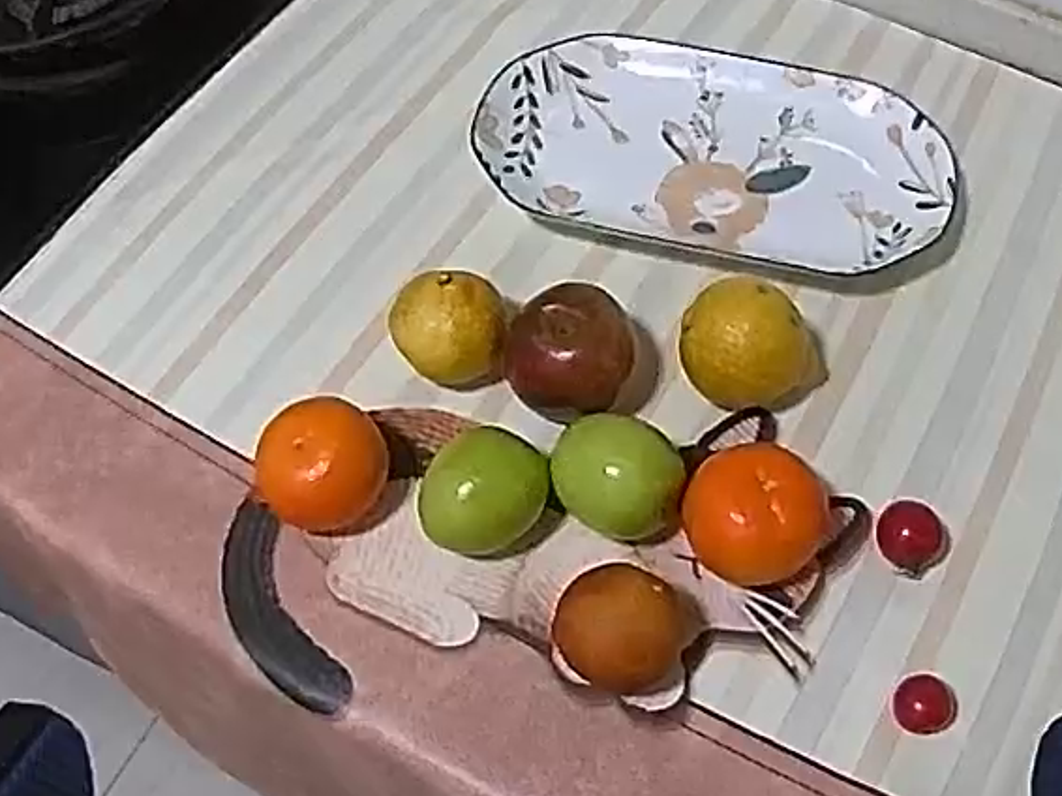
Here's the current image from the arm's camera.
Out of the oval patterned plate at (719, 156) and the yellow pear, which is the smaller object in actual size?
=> yellow pear
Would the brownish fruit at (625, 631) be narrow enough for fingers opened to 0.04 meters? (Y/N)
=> N
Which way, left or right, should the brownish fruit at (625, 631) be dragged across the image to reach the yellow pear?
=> left
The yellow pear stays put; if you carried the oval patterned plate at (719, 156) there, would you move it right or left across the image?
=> left
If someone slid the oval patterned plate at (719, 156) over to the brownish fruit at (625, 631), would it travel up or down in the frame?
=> down
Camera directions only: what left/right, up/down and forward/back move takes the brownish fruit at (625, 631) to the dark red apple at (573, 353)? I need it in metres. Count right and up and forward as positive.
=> [-0.021, 0.115, 0.073]
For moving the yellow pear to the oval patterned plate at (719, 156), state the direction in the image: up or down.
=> up
